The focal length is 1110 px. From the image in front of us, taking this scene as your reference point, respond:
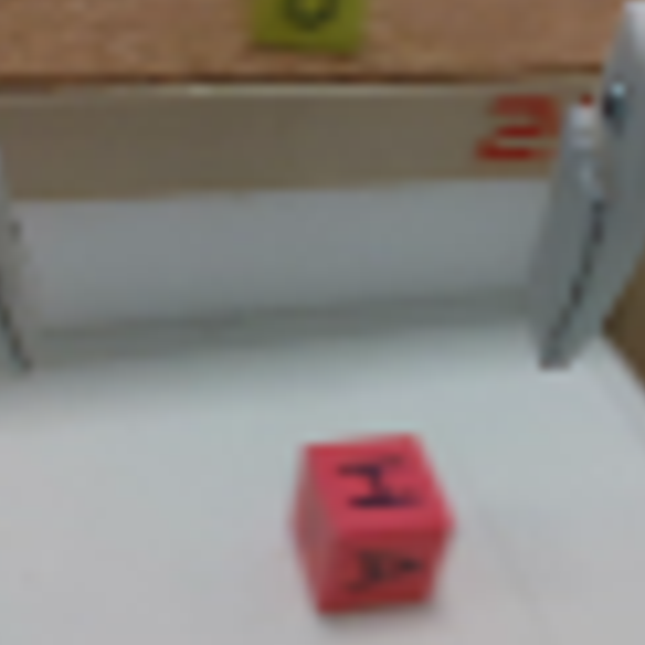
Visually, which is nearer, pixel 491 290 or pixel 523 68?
pixel 523 68

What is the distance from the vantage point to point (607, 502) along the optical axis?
0.364 meters

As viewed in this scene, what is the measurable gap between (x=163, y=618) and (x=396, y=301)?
0.531ft

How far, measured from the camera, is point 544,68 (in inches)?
13.76

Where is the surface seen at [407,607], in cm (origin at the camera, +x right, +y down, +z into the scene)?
(2.4, 8.2, 32.1)

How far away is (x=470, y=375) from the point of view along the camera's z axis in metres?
0.400

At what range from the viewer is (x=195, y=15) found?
0.349m

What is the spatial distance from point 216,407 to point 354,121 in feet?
0.341

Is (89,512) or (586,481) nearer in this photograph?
(89,512)

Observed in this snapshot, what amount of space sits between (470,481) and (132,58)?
0.169 m

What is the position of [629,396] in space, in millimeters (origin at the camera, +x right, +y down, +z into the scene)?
(111, 27, 404)

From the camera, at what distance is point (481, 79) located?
1.130ft

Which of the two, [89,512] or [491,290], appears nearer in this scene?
[89,512]

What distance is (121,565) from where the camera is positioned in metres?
0.316

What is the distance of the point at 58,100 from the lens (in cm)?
30.6

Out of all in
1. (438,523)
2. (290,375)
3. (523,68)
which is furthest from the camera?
(290,375)

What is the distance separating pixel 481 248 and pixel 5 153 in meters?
0.182

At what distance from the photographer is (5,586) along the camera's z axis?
0.306 metres

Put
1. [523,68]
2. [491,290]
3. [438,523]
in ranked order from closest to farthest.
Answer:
[438,523] → [523,68] → [491,290]

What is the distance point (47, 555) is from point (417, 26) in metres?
0.199

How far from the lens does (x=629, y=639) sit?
0.326 metres

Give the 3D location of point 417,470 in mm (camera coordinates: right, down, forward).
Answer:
(27, 42, 315)

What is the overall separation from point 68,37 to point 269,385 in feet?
0.430
